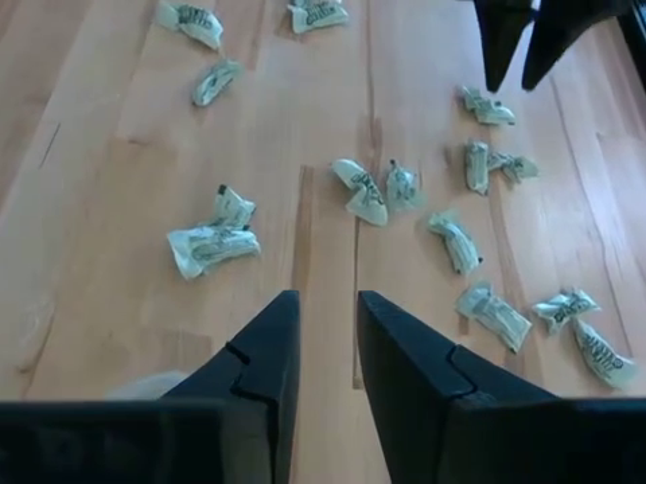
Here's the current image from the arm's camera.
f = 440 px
### Based on this photo, what's the distance between the surface at [160, 30] and the surface at [338, 301] in cm? Don't use digits.
twenty-five centimetres

### Work out which of the surface at [338, 301] and the surface at [160, 30] is closer to the camera.
the surface at [338, 301]

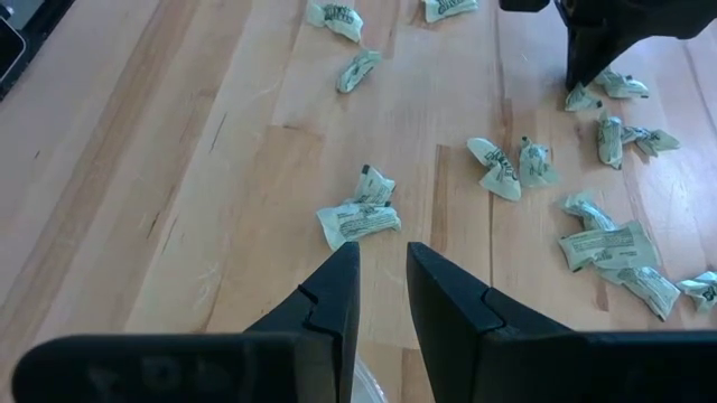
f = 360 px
### Based on this photo, what's the distance between the surface at [384, 258] and the surface at [634, 94] in cm? Don't use digits.
twenty-nine centimetres

### Work out which of the surface at [393, 221] and the surface at [634, 94] is closer to the camera.
the surface at [393, 221]

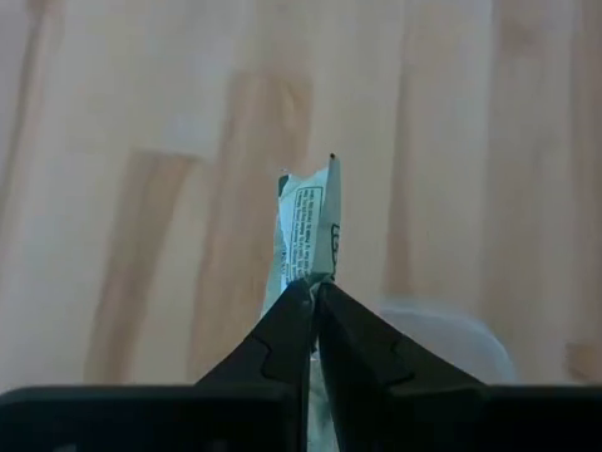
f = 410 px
### Based on this photo, what's the distance between the surface at [434, 20] and the surface at [220, 320] in cm? Don't use digits.
nineteen centimetres

